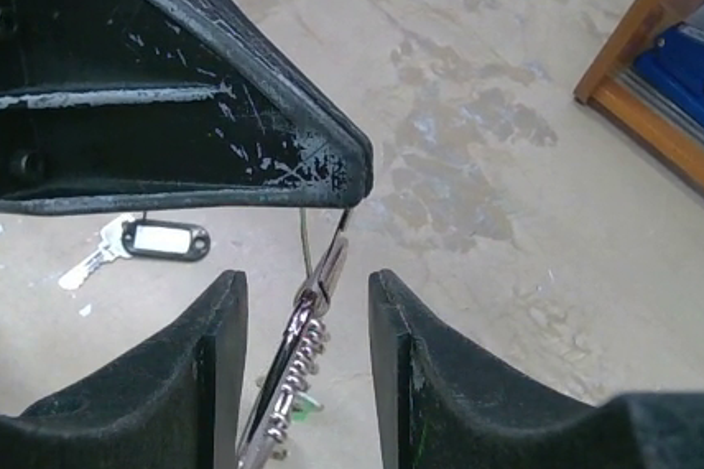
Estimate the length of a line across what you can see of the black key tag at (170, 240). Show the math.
Real size ~ 4.8 cm
Endpoints: (123, 236), (210, 244)
Size in pixels = sqrt((210 - 123)**2 + (244 - 236)**2) = 87 px
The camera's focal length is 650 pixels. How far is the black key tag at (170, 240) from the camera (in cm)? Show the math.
Depth = focal length * real size / size in pixels = 650 * 4.8 / 87 = 35.9 cm
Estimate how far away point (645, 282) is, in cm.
38.3
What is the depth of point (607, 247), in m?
0.392
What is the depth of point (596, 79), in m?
0.415
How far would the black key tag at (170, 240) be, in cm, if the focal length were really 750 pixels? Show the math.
Depth = focal length * real size / size in pixels = 750 * 4.8 / 87 = 41.4 cm
